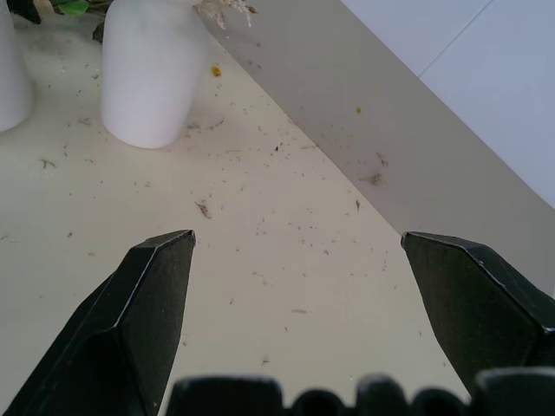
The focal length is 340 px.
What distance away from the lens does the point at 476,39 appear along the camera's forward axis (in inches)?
23.25

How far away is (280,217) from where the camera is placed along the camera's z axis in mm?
357

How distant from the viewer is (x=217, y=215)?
322 mm

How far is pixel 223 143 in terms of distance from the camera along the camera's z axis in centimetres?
37.4

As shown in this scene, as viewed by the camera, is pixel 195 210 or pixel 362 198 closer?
pixel 195 210

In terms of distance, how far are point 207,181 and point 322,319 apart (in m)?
0.170

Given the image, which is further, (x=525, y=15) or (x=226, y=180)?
(x=525, y=15)

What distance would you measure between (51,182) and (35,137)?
0.151 feet

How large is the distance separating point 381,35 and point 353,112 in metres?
0.257

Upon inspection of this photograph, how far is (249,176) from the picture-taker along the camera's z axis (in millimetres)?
367

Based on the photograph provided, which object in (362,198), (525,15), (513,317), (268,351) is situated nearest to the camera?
(513,317)

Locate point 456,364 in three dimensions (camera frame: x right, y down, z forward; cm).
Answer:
(4.2, 3.6, 7.8)

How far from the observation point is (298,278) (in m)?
0.327

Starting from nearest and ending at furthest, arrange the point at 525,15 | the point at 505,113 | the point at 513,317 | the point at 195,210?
the point at 513,317
the point at 195,210
the point at 525,15
the point at 505,113

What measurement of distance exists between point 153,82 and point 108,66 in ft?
0.129

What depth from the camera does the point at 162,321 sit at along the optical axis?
0.076 metres

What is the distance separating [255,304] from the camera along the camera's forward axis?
0.291m

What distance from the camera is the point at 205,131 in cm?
37.2

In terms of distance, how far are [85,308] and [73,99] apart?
1.039 feet

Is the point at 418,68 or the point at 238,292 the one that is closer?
the point at 238,292

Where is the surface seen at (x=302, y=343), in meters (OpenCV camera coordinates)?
(0.025, 0.117, 0.292)

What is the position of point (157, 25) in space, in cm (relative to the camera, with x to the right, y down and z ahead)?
(-7.9, -12.4, 23.3)

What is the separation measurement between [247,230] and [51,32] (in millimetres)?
280
